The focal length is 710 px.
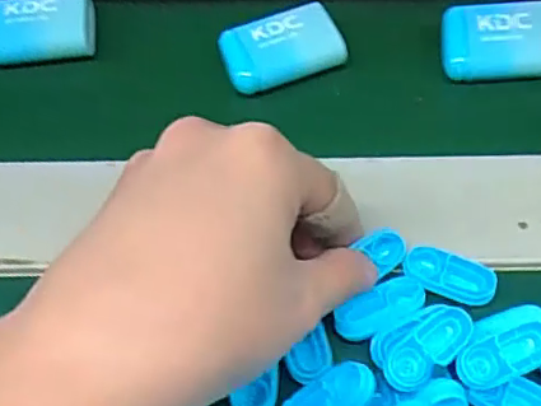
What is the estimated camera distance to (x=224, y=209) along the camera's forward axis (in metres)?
0.188

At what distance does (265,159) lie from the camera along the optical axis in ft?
0.647

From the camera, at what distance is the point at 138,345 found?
0.566ft

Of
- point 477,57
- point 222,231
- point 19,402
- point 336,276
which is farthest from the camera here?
point 477,57

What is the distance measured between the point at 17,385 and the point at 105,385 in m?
0.019

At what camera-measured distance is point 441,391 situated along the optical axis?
0.710ft

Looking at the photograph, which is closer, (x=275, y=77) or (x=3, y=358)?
(x=3, y=358)

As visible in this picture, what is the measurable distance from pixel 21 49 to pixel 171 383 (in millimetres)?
207

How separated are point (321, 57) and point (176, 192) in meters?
0.151

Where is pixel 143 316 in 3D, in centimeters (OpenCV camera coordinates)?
(-3.1, 2.7, 17.5)

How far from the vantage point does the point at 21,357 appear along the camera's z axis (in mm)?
170

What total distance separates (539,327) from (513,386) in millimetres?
21

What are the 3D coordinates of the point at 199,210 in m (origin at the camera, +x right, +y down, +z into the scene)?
(-0.018, 0.002, 0.186)

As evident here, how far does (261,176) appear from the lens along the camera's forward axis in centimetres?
19.5

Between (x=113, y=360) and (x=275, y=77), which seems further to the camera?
(x=275, y=77)

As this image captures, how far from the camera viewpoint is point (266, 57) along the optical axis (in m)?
0.316

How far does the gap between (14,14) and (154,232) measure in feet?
0.650

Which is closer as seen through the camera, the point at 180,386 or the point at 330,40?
the point at 180,386

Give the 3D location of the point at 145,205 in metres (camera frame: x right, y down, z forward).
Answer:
(-0.032, 0.001, 0.189)

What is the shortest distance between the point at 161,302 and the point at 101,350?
0.71 inches

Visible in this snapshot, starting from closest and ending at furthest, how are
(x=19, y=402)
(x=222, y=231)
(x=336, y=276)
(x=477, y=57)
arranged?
(x=19, y=402) < (x=222, y=231) < (x=336, y=276) < (x=477, y=57)

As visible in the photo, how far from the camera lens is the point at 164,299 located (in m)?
0.178

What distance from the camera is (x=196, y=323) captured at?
18.1 centimetres
